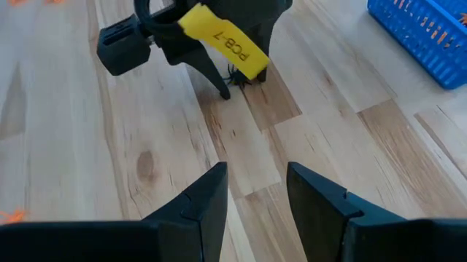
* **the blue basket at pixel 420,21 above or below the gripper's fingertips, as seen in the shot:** Above.
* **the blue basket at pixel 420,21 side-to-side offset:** 150 mm right.
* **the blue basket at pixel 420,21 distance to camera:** 207 mm.
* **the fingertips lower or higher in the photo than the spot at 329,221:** Higher.
